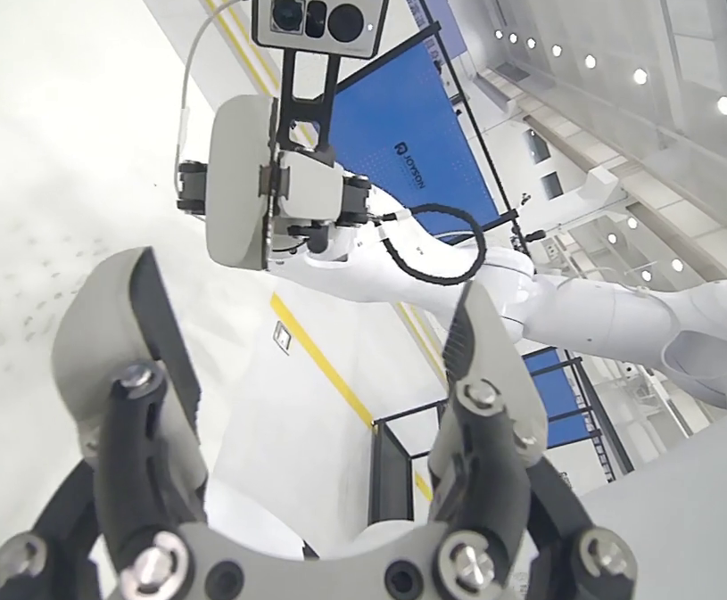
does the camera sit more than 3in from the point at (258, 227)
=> yes
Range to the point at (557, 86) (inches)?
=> Approximately 259in.
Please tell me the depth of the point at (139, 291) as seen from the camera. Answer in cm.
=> Roughly 10cm from the viewpoint.
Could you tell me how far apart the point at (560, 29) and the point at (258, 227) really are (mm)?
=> Approximately 7502mm.
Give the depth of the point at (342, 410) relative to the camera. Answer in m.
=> Roughly 2.21m from the viewpoint.
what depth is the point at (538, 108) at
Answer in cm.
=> It's about 666cm away.
